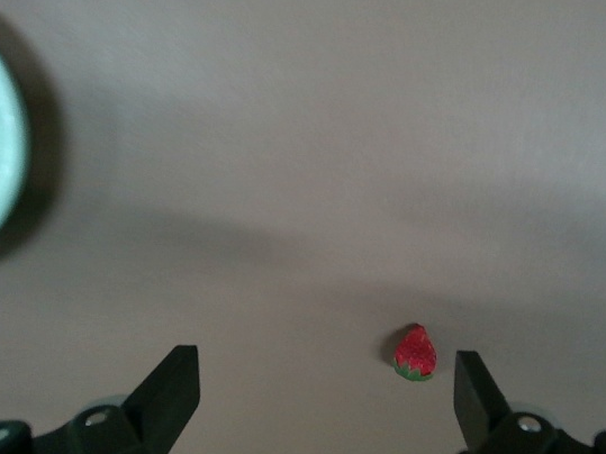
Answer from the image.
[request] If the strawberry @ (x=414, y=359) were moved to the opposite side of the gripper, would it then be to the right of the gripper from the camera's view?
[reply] No.
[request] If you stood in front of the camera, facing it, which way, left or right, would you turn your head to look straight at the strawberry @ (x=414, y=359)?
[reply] Left.
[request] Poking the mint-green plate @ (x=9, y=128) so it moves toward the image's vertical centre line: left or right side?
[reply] Left.
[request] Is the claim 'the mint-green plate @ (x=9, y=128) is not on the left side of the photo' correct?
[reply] No.
